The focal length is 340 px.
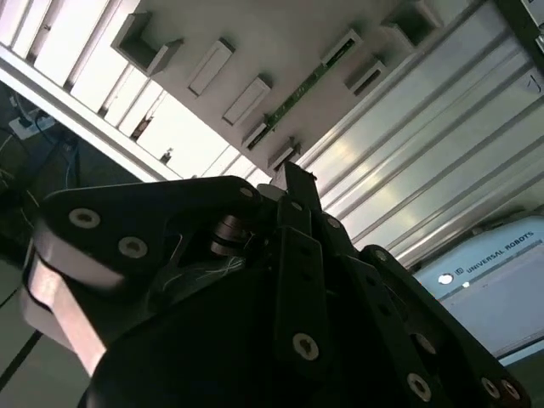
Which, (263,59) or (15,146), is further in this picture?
(15,146)

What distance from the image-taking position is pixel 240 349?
6.7cm

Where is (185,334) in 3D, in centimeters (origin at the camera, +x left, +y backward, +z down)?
(1.6, -6.5, 2.6)

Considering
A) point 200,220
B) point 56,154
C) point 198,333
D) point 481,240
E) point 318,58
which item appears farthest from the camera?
point 56,154

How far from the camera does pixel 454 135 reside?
0.348 metres

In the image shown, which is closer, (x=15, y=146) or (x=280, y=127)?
(x=280, y=127)

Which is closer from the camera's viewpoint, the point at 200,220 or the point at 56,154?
the point at 200,220

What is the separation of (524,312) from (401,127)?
31.4cm

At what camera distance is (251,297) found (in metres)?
0.081

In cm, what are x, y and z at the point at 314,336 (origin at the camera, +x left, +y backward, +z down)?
(-0.9, -6.9, 2.8)

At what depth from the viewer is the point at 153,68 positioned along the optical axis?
285 mm

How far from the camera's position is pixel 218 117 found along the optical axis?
1.123ft

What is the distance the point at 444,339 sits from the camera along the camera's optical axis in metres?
0.096

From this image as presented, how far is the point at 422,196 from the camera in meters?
0.388

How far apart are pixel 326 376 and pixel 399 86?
0.320m

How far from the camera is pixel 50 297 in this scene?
2.98 inches

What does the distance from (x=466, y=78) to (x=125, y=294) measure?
357mm

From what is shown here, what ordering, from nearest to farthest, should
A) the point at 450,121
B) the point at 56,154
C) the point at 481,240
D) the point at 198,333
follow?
the point at 198,333 < the point at 450,121 < the point at 481,240 < the point at 56,154

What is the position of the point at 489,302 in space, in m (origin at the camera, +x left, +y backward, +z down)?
(-0.282, -0.431, 0.130)

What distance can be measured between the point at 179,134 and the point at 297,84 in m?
0.137

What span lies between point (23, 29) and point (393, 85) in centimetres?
35.8

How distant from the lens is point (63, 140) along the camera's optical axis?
121.5 cm

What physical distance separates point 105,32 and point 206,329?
340 mm
